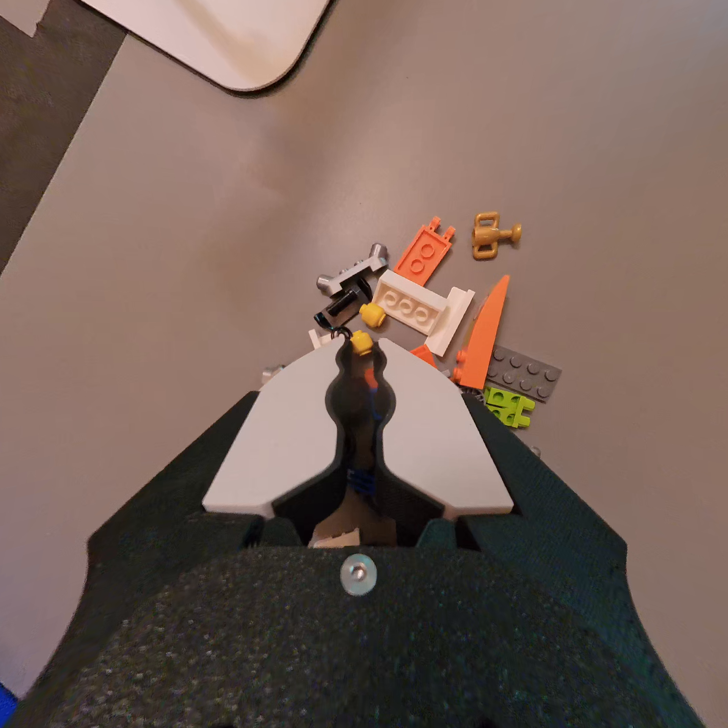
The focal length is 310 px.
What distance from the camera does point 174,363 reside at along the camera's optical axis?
165 mm

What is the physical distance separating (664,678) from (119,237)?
0.241 metres

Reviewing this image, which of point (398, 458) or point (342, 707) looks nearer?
point (342, 707)

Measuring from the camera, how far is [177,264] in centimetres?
16.2

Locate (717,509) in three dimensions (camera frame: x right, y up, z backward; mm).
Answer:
(156, -64, -135)

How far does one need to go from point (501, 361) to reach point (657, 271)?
0.249 ft

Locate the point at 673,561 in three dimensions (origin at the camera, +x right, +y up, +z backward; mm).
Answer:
(140, -89, -138)

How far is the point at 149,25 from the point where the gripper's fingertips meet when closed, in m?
0.191

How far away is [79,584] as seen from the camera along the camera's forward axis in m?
0.180

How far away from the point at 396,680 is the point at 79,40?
289 millimetres

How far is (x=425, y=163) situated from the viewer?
143 millimetres

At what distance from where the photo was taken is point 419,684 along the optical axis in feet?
0.127

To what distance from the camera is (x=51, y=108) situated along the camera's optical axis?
166 millimetres

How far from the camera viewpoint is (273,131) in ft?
0.497

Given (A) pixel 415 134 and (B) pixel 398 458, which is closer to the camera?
(B) pixel 398 458

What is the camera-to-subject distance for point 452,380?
142mm

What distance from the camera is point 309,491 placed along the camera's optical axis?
66 mm

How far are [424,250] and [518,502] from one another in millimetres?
114

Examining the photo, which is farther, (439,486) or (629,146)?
(629,146)

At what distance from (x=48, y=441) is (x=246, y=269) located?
15.6cm

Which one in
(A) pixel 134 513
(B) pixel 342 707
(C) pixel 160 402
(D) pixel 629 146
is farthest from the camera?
(C) pixel 160 402

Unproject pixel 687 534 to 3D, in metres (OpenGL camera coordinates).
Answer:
(0.145, -0.077, -0.137)

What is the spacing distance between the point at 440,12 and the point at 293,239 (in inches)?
4.75

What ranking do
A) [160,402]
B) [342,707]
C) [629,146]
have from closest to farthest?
[342,707] → [629,146] → [160,402]

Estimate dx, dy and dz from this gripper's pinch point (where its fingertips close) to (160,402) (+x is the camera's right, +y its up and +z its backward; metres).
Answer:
(-0.110, -0.030, -0.024)

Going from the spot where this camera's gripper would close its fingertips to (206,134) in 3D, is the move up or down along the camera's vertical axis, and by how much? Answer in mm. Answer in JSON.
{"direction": "up", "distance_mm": 108}

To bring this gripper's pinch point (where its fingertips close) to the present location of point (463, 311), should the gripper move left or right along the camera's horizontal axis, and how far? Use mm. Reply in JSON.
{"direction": "right", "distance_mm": 46}
